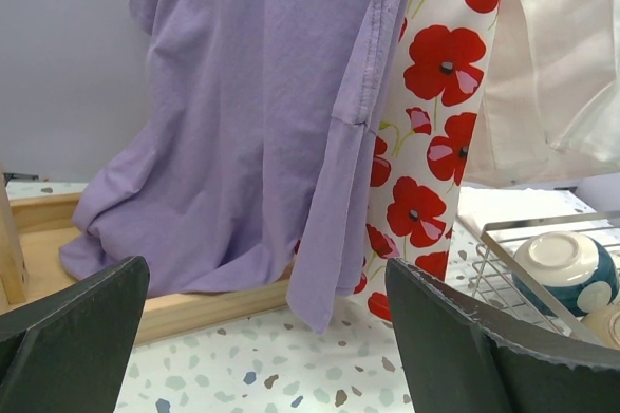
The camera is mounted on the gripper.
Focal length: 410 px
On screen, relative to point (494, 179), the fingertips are lower.
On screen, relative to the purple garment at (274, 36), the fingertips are lower.
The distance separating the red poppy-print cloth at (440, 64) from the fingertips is 0.240 m.
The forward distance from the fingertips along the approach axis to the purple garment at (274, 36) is 0.232 m.
